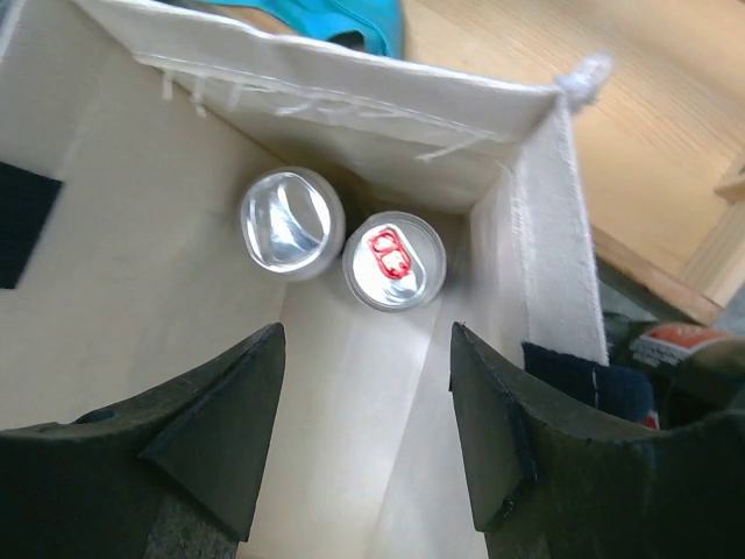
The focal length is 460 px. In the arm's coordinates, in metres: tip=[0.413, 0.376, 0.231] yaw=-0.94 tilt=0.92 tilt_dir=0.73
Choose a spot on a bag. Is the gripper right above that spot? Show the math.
Bag: pixel (141, 282)
Where the gripper would land: (393, 319)
Error right in the image ≈ -0.101 m
Error up in the image ≈ 0.018 m
Image right, in the arm's axes = (cos(yaw), sin(yaw)) = (cos(-0.94), sin(-0.94)) = (0.590, -0.808)
Image up, in the arm's axes = (-sin(yaw), cos(yaw)) = (0.808, 0.590)
Move = error right × image right + error up × image up = -0.101 × (0.590, -0.808) + 0.018 × (0.808, 0.590) = (-0.045, 0.092) m
Target = tip + move = (0.413, 0.376) + (-0.045, 0.092) = (0.368, 0.468) m
Length of the move = √((-0.045)² + 0.092²) = 0.102 m
Lined up (within 0.02 m)? 0.102 ≥ 0.02, so no
